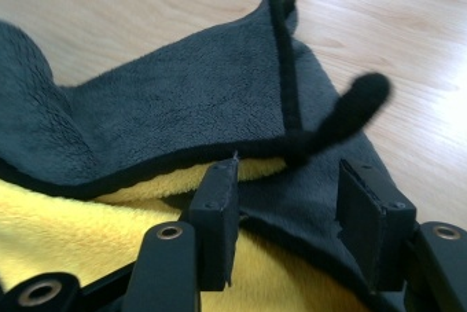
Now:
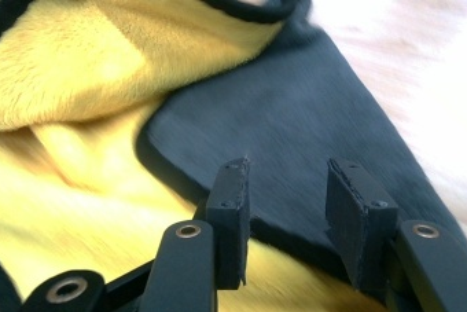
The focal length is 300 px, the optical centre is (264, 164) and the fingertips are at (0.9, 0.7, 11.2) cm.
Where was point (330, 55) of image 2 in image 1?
[312, 71]
